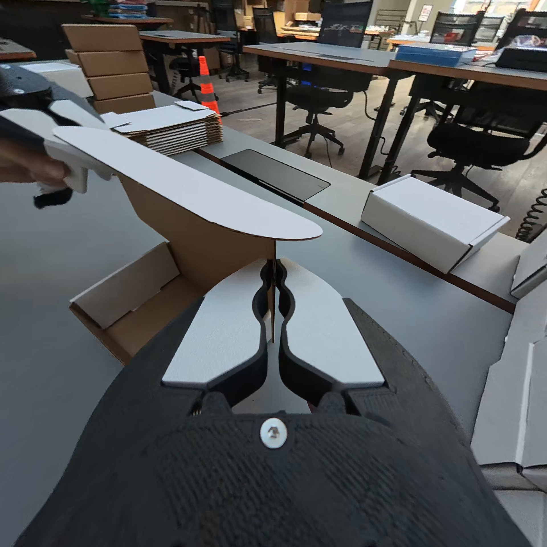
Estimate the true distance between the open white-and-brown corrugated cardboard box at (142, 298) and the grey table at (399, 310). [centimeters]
about 30.1 cm

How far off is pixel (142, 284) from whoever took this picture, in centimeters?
about 25.5 cm

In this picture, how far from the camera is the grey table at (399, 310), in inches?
about 10.8 in

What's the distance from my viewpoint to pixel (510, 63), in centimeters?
about 104.7 cm

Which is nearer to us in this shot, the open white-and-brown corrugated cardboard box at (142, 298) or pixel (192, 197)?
pixel (192, 197)

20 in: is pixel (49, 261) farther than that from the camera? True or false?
false

